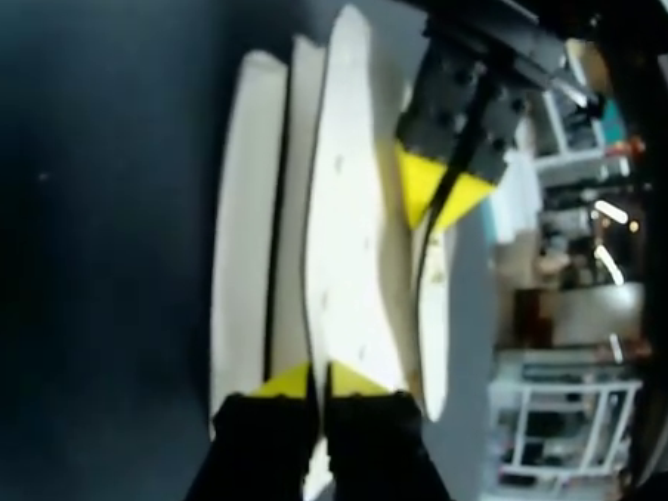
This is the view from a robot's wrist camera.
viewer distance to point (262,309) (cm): 13.7
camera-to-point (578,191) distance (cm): 229.1
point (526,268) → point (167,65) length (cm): 398.5
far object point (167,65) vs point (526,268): point (526,268)
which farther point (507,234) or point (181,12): point (507,234)
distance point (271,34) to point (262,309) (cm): 16.7
